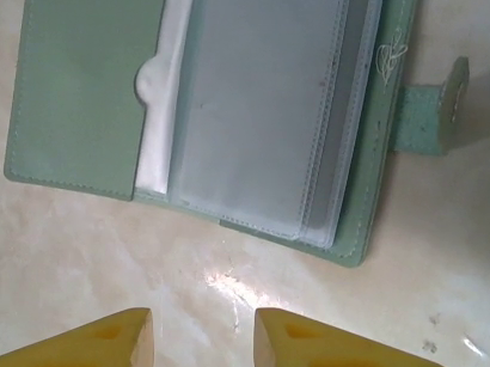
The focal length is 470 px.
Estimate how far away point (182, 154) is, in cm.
19.5
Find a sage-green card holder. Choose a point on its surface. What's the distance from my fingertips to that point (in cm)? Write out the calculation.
Where the fingertips would meet: pixel (204, 331), depth ≈ 9.3 cm
Sage-green card holder: pixel (226, 93), depth ≈ 18.3 cm
Ahead = object depth - fingertip depth = 18.3 - 9.3 = 9.0 cm
Right of the fingertips ≈ 0.9 cm
Down from the fingertips ≈ -5.8 cm
Distance = √(ahead² + right² + down²) = √(9.0² + 0.9² + (-5.8)²) = 10.7 cm
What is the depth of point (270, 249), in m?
0.180
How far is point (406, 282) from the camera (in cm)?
15.3
